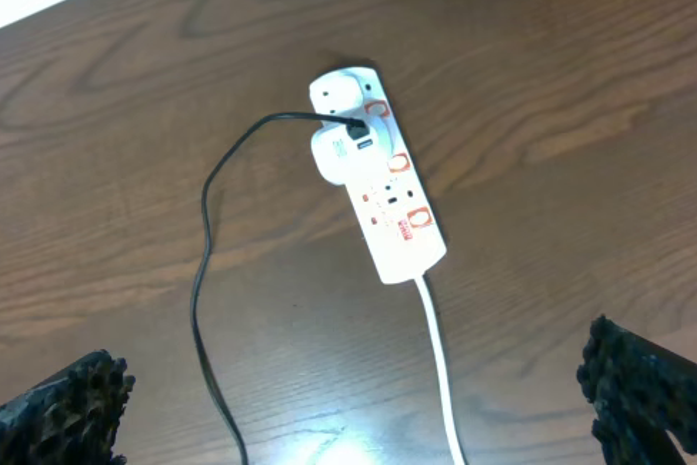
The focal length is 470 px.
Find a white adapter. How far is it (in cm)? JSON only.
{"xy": [364, 162], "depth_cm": 40.1}
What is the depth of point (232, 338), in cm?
45.7
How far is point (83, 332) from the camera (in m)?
0.48
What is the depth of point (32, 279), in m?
0.49
